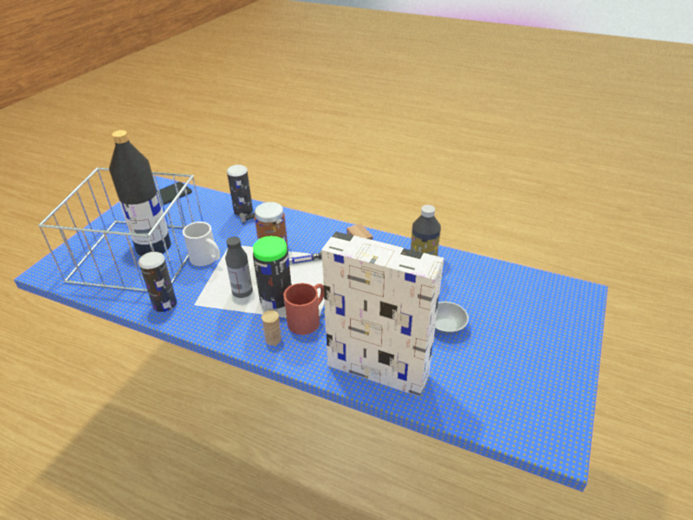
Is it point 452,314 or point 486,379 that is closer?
point 486,379

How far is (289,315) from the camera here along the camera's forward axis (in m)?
1.124

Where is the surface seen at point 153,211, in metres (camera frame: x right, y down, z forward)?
(-0.454, -0.115, 1.293)

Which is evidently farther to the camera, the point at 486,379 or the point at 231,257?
the point at 231,257

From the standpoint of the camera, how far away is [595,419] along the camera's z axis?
176.7 cm

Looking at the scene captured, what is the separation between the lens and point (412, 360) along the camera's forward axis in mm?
969

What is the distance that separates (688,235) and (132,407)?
8.054 feet

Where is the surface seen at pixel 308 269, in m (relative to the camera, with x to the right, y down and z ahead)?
(-0.090, 0.024, 1.310)

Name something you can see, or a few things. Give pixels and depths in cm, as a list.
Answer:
- mug (304, 314): 111.1 cm
- bowl (450, 318): 117.4 cm
- can (240, 190): 142.7 cm
- marker (305, 258): 132.2 cm

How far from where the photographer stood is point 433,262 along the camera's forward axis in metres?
0.869

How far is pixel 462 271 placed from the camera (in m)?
1.298

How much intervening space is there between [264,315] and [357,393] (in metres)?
0.241

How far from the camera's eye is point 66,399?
6.086 feet

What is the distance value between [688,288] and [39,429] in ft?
8.098

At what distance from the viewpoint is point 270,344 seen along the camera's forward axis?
1.125 metres

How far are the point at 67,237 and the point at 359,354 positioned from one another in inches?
81.13

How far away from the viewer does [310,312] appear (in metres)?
1.115

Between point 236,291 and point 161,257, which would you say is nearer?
point 161,257
